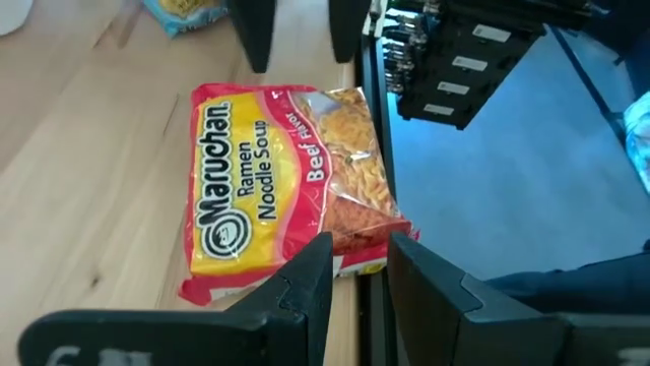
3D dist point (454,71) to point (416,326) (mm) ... 442
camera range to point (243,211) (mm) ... 164
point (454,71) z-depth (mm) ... 447
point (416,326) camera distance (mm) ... 78
